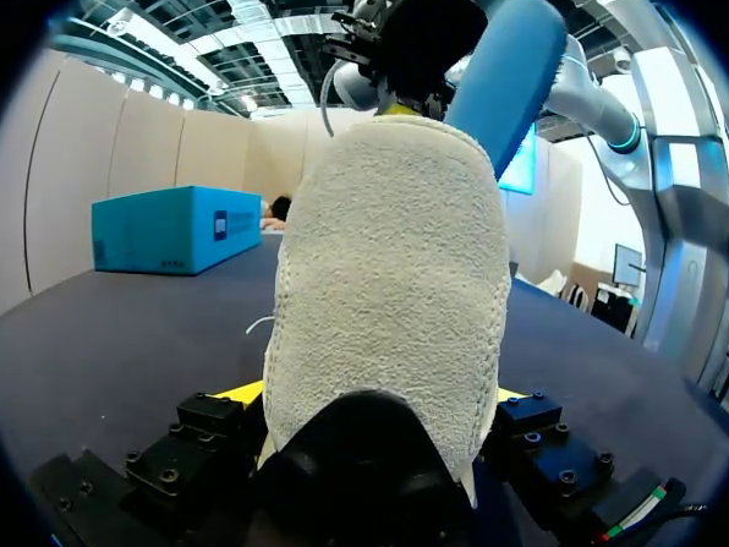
<question>Which has the lower depth value, the spot at pixel x=559, y=299 or the spot at pixel x=580, y=185?
A. the spot at pixel x=559, y=299
B. the spot at pixel x=580, y=185</question>
<answer>A</answer>
<question>Verify: the spot at pixel x=586, y=249 has smaller depth from the camera than the spot at pixel x=442, y=294.
A. Yes
B. No</question>
<answer>B</answer>
<question>What's the distance to the spot at pixel x=210, y=147 from the camera position?
A. 397 centimeters
B. 199 centimeters</question>
<answer>B</answer>
<question>How far is the spot at pixel x=199, y=125 from where the picture was taken?
A. 313 centimeters
B. 180 centimeters
C. 104 centimeters
D. 544 centimeters</question>
<answer>B</answer>
<question>How far back from the lens is the spot at pixel x=191, y=274?
A. 66 centimeters
B. 34 centimeters</question>
<answer>B</answer>
<question>Find the distance between the spot at pixel x=210, y=147 and the spot at pixel x=442, y=294.
A. 471 centimeters
B. 276 centimeters</question>
<answer>B</answer>
